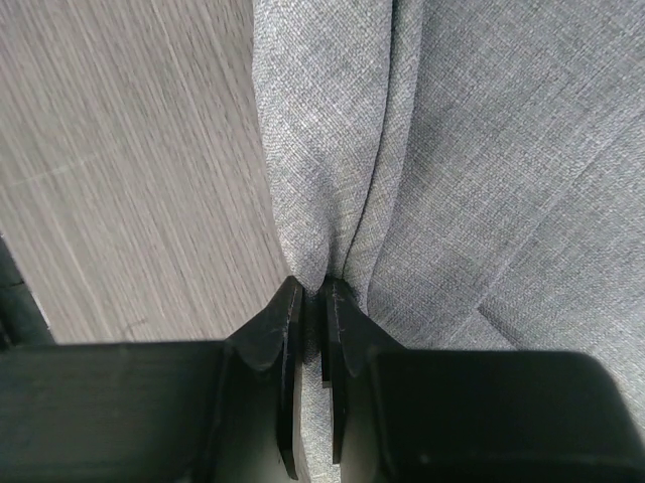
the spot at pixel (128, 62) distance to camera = 14.2cm
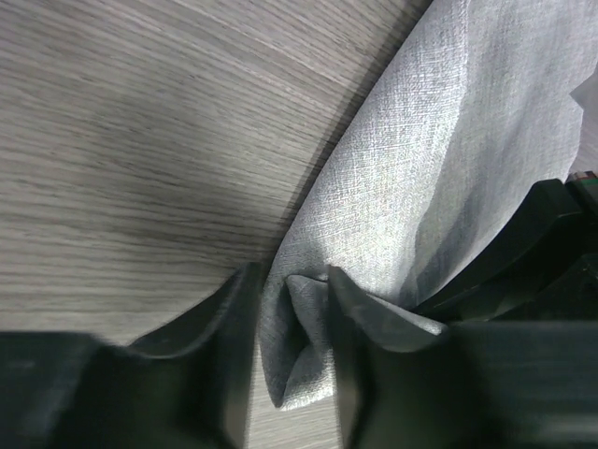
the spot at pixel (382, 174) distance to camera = 15.6cm
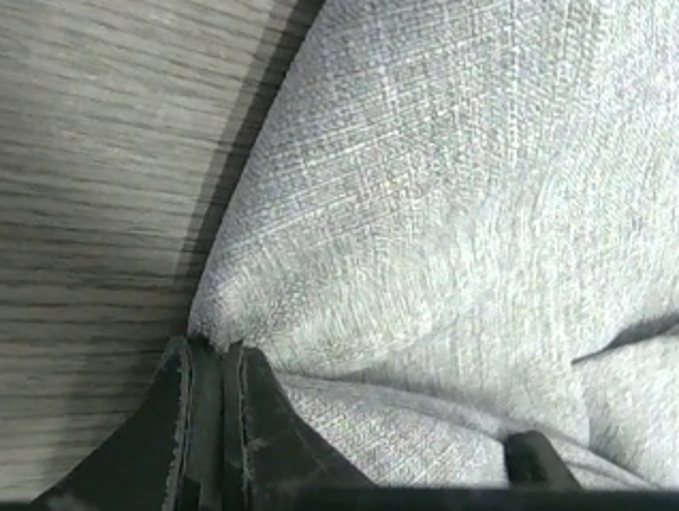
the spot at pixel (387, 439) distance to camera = 17.8cm
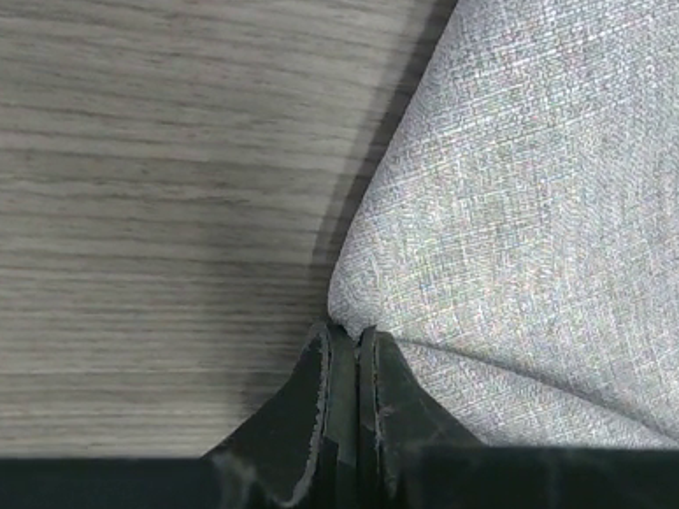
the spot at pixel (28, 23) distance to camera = 12.0cm
